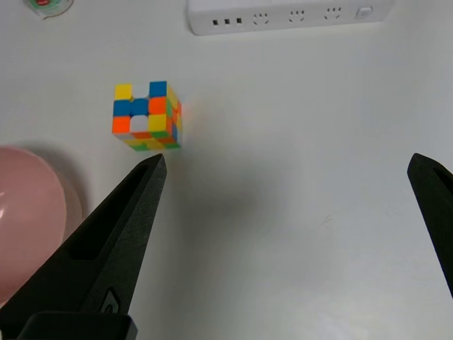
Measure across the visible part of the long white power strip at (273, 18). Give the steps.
Real size ≈ 24.0 cm
Endpoints: (186, 18), (386, 18)
Size in pixels = 386 - 186 = 200 px
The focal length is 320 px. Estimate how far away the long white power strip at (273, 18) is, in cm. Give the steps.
Distance from the camera = focal length × real size / size in pixels = 320 × 24.0 / 200 = 38.4 cm
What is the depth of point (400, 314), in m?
0.317
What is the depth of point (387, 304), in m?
0.320
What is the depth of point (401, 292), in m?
0.322
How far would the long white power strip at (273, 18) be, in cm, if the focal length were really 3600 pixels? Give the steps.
Distance from the camera = focal length × real size / size in pixels = 3600 × 24.0 / 200 = 432.0 cm
